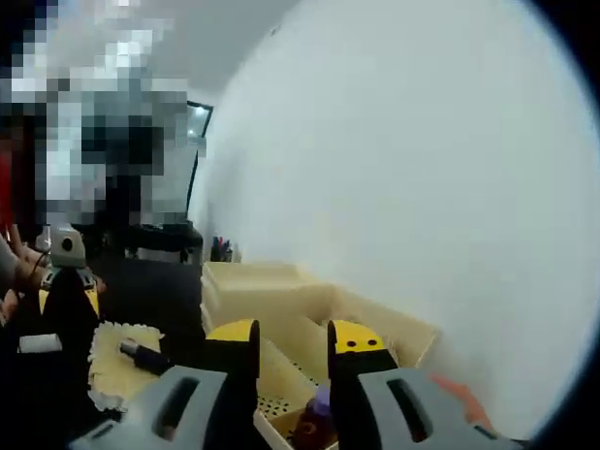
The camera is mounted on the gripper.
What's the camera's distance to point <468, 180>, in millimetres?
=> 197 mm.
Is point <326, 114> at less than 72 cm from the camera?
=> Yes.
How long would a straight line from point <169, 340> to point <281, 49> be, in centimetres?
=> 124.8 cm.
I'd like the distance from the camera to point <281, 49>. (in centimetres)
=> 77.8 cm.
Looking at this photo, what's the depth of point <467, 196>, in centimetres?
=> 19.8 cm.
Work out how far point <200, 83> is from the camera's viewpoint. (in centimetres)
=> 189.1 cm.
